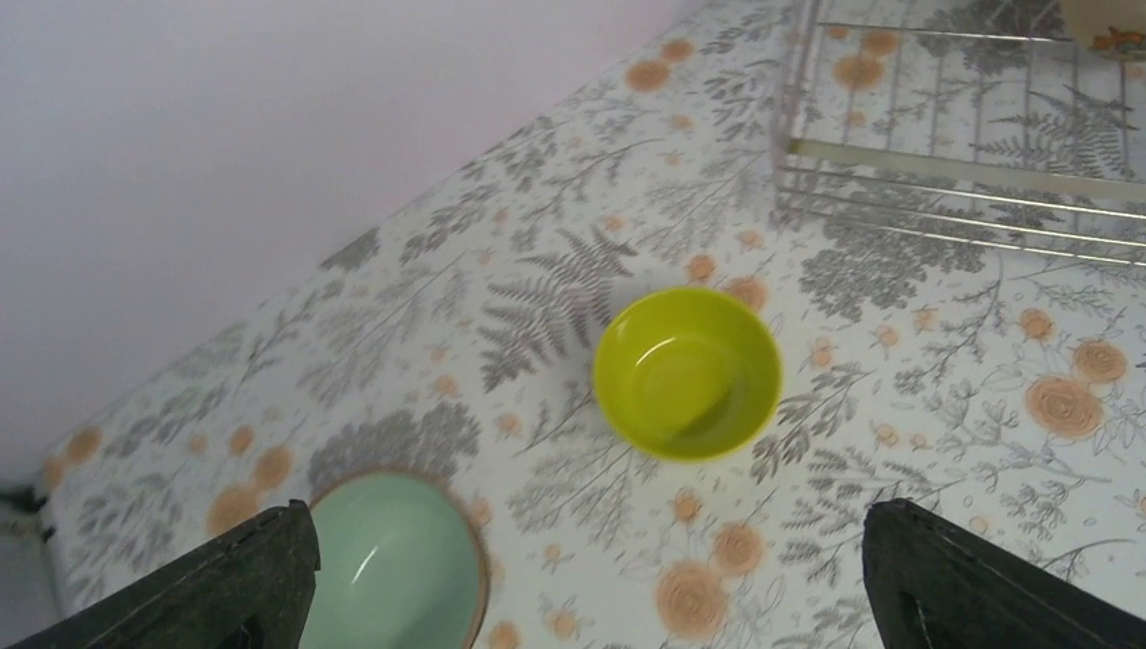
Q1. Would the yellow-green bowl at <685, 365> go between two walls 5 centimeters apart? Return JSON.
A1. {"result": false}

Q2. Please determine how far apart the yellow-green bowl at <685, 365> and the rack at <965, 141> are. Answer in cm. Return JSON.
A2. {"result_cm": 29.0}

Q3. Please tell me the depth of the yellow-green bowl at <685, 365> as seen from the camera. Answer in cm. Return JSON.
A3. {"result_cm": 39.6}

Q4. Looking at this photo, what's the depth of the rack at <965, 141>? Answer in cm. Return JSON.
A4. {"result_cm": 45.0}

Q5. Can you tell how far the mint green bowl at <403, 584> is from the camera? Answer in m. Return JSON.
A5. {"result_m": 0.342}

